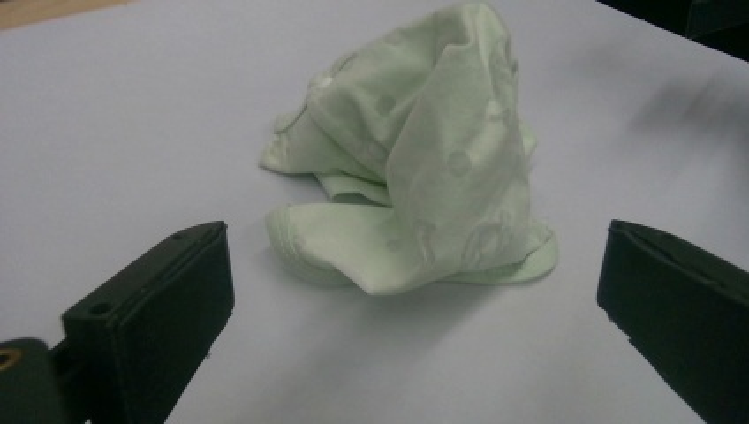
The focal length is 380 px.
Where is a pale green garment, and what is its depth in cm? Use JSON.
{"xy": [412, 140], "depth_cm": 13.8}
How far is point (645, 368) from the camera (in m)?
0.164
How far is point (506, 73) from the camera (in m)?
0.132
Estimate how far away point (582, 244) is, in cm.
20.1
